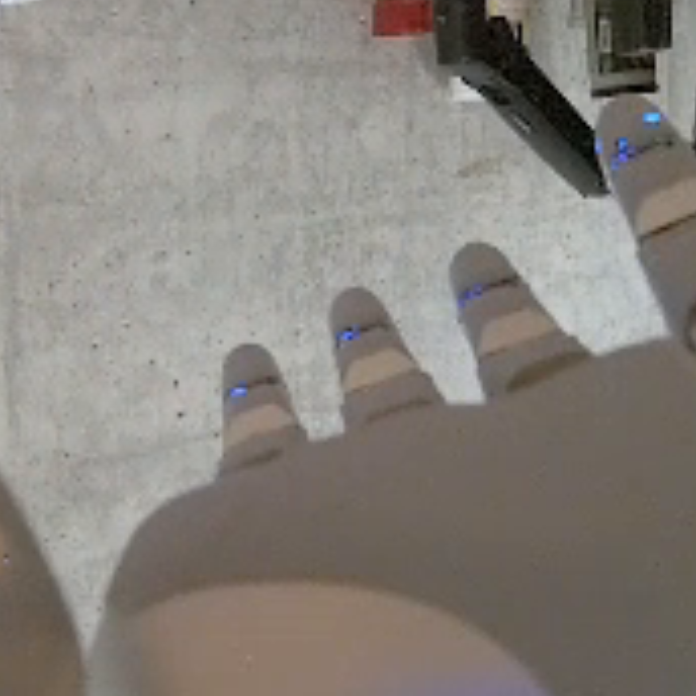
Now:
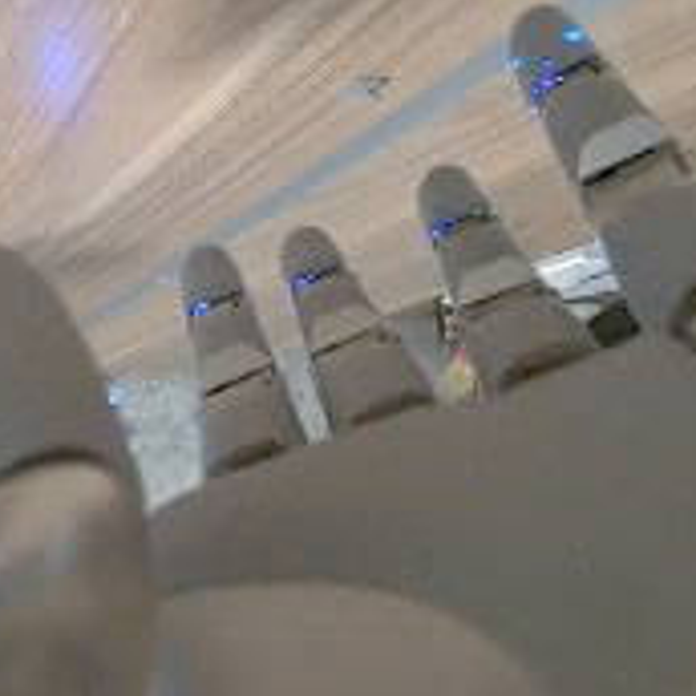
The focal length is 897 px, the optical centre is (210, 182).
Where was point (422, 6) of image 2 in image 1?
out of view
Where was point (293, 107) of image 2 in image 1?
out of view
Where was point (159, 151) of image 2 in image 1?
out of view
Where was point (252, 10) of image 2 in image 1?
out of view
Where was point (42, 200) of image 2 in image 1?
out of view
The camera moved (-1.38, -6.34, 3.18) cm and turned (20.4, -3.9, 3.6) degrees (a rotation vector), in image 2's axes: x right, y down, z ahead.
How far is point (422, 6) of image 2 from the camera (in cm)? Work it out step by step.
Same point in image 1: out of view, so can't triangulate
Depth by eye ≈ 24.9 cm
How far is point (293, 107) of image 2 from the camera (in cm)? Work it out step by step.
Same point in image 1: out of view, so can't triangulate
Depth by eye ≈ 30.5 cm
